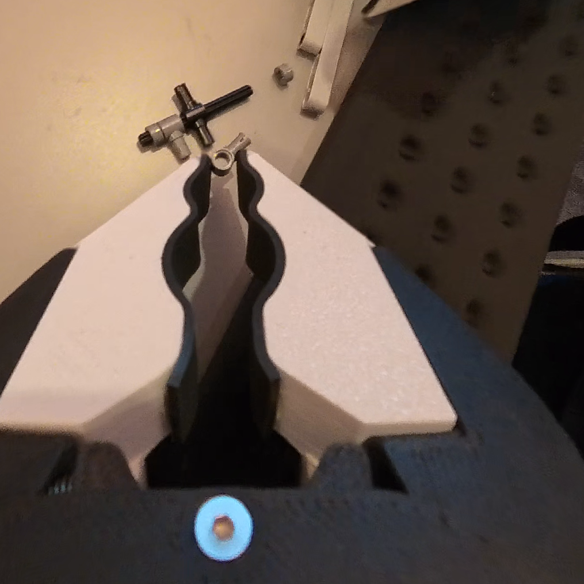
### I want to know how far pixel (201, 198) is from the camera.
12.1cm.

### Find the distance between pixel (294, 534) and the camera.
5.5cm.

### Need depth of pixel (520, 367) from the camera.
26.1cm.

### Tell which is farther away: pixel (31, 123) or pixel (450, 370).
Pixel (31, 123).

